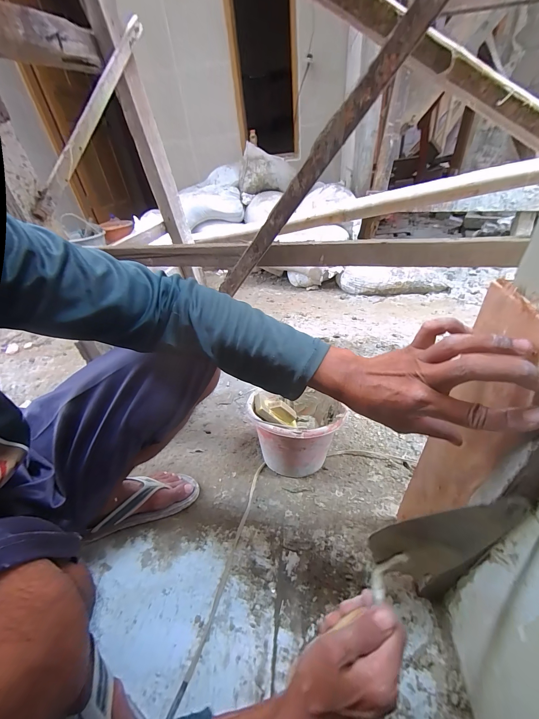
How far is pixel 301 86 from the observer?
1942mm

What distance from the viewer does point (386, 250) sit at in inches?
17.73

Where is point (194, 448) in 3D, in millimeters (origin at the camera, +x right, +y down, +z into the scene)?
(-210, 250, 790)

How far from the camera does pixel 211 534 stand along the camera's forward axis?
55.8 centimetres

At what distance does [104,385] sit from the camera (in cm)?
38.3

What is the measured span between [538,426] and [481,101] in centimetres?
78.2

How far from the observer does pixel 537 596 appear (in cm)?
26.0

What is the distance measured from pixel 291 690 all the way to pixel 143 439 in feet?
0.999

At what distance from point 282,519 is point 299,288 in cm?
128.4

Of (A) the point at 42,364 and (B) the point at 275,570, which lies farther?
(A) the point at 42,364

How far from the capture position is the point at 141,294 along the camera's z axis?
31.1 cm

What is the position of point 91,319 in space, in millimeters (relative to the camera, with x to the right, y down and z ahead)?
(-181, -40, 288)

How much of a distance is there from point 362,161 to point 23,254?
172.5 cm

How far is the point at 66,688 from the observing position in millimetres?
158

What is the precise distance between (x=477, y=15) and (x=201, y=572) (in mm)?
2030

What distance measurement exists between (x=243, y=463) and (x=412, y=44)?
0.773 metres

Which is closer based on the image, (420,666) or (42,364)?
(420,666)

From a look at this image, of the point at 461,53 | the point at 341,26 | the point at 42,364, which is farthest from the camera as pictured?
the point at 341,26

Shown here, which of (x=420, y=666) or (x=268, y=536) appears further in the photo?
(x=268, y=536)

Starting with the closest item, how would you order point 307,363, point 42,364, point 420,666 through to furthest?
point 307,363, point 420,666, point 42,364

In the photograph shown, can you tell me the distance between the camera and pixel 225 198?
5.997 ft

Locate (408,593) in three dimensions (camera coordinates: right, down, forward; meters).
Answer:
(0.227, 0.380, 0.461)

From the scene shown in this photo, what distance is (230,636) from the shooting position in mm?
438
